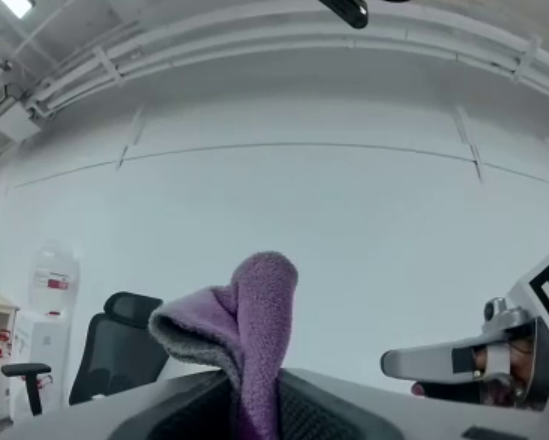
Can you tell if the spot at pixel (x=234, y=168) is more than 57 centimeters away from the camera? (yes/no)
Answer: Yes.
Can you tell if the spot at pixel (x=335, y=290) is more than 40 centimeters away from the camera? (yes/no)
Answer: Yes.
Can you tell if the purple cloth near (x=255, y=374) is more than 20 centimeters away from the camera? (yes/no)
Answer: No.
Can you tell if the spot at pixel (x=198, y=197) is more than 70 centimeters away from the camera? (yes/no)
Answer: Yes.
Can you tell if the spot at pixel (x=203, y=104) is more than 300 centimeters away from the camera? (yes/no)
Answer: No.
